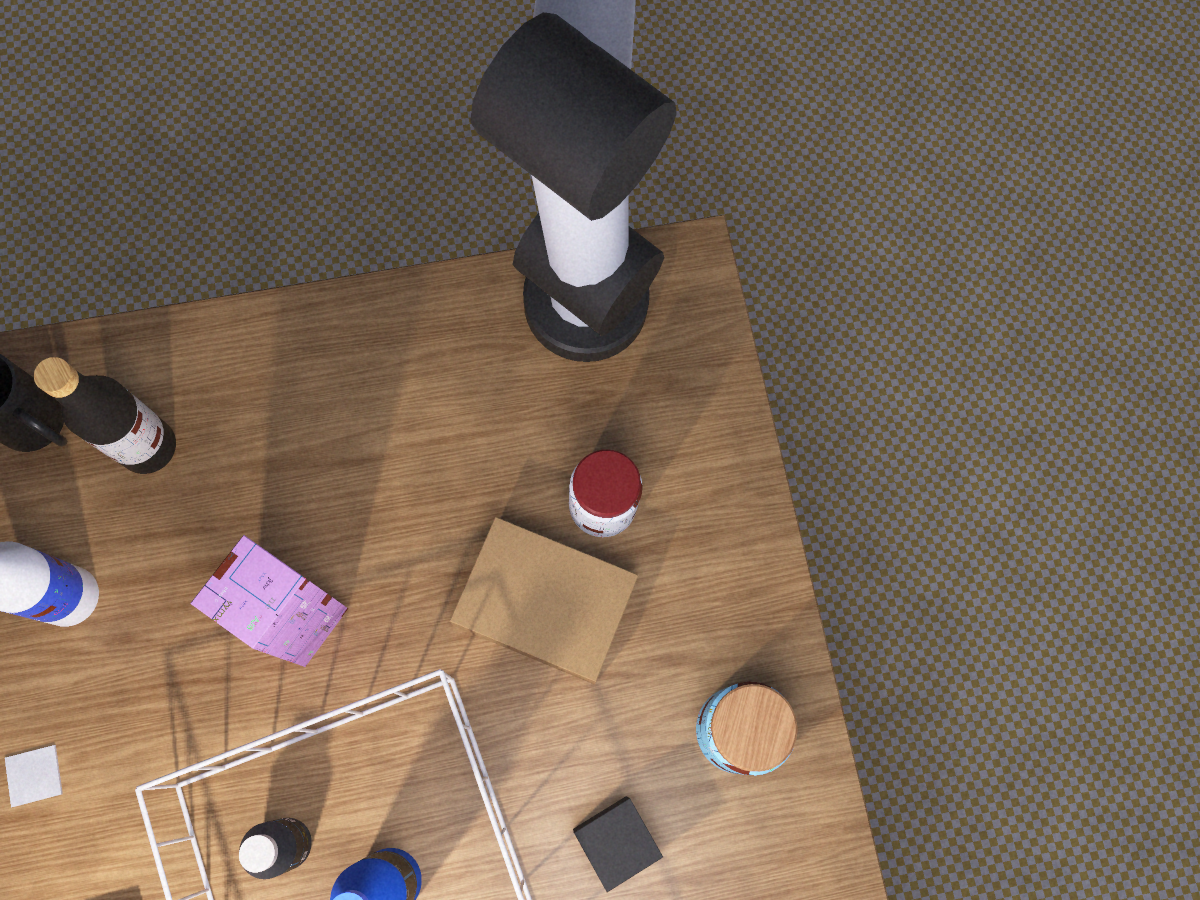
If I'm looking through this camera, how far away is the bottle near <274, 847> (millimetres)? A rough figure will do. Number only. 997
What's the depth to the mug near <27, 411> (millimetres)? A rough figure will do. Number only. 1120
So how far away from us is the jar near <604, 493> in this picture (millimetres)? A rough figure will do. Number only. 1092
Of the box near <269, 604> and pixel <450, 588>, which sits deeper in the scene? pixel <450, 588>
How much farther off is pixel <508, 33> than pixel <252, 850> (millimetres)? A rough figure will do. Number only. 1237
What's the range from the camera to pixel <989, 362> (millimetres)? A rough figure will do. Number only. 2096
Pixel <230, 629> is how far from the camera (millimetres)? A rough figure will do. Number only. 948
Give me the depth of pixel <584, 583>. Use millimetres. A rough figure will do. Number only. 1129
